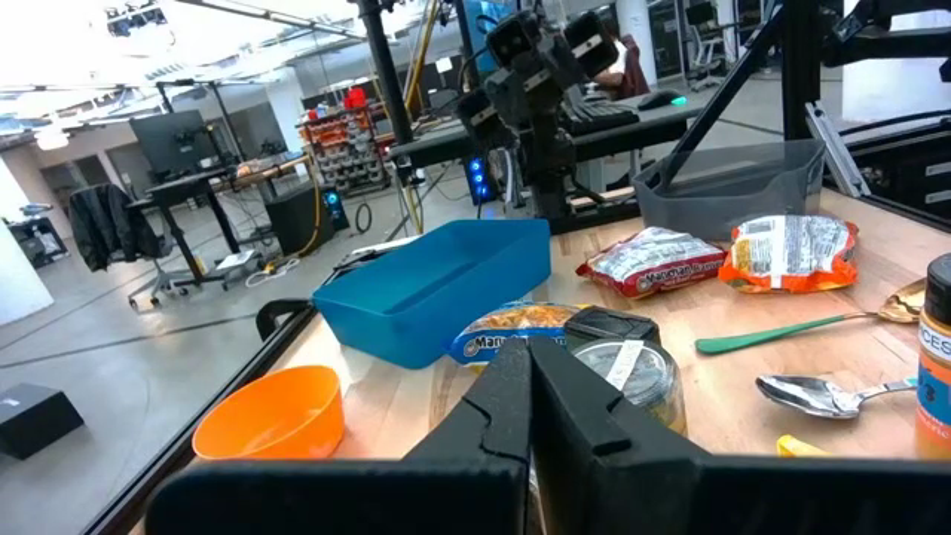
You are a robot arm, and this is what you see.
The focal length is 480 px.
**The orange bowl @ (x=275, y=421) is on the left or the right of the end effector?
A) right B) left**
B

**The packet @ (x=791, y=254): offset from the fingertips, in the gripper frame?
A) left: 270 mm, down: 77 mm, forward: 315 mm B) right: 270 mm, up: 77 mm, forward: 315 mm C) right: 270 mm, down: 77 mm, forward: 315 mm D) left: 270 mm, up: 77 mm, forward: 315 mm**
C

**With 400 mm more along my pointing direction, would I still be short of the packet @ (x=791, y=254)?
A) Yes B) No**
B

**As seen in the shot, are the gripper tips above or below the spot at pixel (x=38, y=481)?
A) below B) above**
B

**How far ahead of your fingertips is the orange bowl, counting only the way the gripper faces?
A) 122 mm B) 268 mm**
B

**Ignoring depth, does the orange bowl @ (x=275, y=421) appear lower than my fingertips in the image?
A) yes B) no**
A

